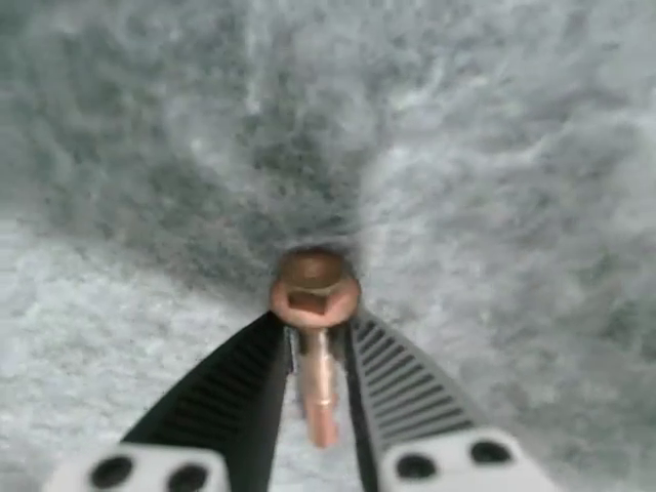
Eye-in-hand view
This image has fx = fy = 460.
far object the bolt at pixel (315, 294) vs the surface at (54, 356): the surface at (54, 356)
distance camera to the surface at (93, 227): 10.2cm
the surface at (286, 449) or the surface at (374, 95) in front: the surface at (374, 95)
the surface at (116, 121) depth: 8.6cm
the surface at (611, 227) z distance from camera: 9.0cm
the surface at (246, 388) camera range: 9.8cm
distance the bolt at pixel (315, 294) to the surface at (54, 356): 8.5cm
